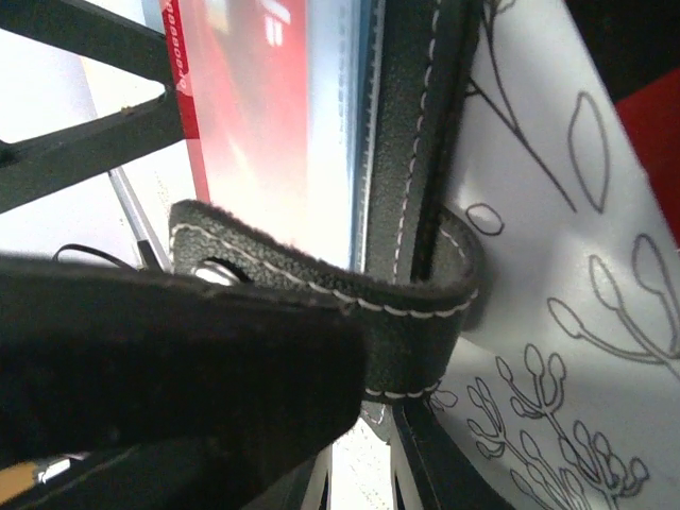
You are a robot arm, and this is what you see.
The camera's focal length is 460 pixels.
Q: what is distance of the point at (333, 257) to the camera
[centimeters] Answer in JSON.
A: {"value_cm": 8.3}
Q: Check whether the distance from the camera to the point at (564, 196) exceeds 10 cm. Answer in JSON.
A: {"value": false}
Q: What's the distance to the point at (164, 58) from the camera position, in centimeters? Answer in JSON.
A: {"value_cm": 10.9}
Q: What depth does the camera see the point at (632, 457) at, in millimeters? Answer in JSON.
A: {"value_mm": 51}
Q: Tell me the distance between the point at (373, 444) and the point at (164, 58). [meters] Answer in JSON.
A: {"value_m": 0.109}
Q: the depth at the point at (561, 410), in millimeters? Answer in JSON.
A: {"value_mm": 58}
